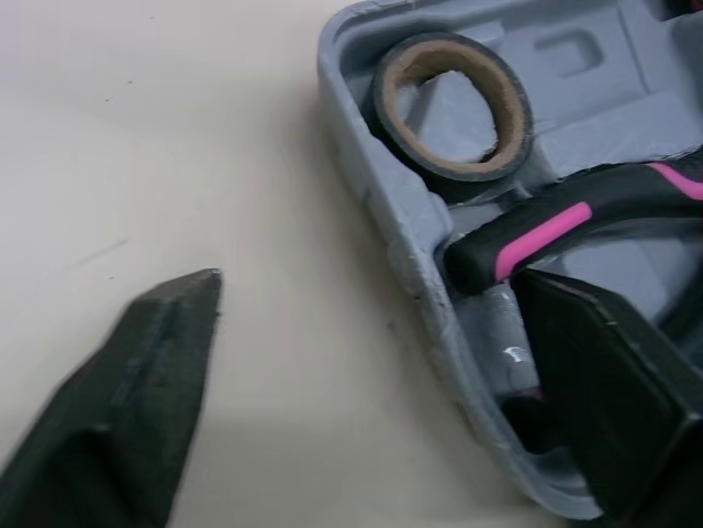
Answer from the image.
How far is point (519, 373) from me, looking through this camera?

~10.0 cm

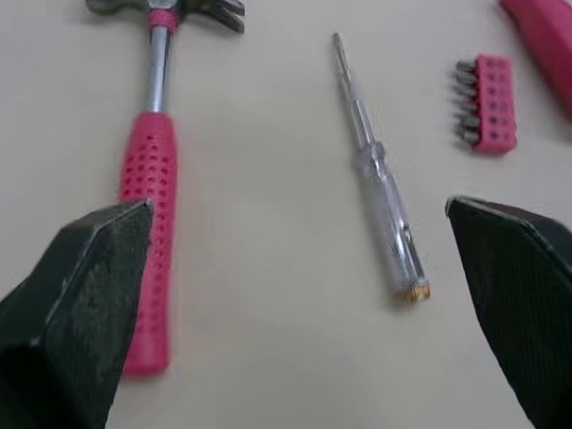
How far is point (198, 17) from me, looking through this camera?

~19.6 cm

